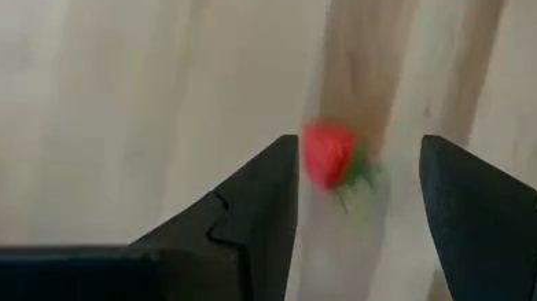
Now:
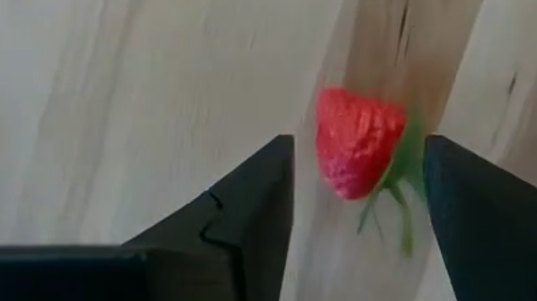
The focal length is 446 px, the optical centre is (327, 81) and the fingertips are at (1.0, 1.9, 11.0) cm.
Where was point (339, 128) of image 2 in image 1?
[316, 151]
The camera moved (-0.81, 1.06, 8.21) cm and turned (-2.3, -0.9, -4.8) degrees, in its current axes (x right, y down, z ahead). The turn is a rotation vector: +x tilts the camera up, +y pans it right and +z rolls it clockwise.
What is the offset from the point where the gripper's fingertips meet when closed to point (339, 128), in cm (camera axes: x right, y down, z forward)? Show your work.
In image 1: (316, 151)
Lens distortion: small
Without the rotation = (316, 151) rotated by (2.3, 0.9, 4.8) degrees = (318, 132)
Shift in x = 318 - 339 = -21 px
Pixels from centre = 318 - 327 = -9 px
Depth = (focal length * move right - pixels from centre * move ahead) / shift = (446 * (-0.81) - (-9) * 8.21) / (-21) = (-361.26 - (-73.89)) / (-21) = -287.37 / (-21) = 13.7 cm
Right of the camera = (x - centre x) * depth / focal length = (339 - 327) * 13.7 / 446 = 0.4 cm
Down from the camera = (y - centre y) * depth / focal length = (128 - 81) * 13.7 / 446 = 1.4 cm
From the fingertips = (right, down, depth) - fingertips = (0.4, 1.4, 13.7) - (1.0, 1.9, 11.0) = (-0.6, -0.5, 2.7) cm
Between the fingers? no
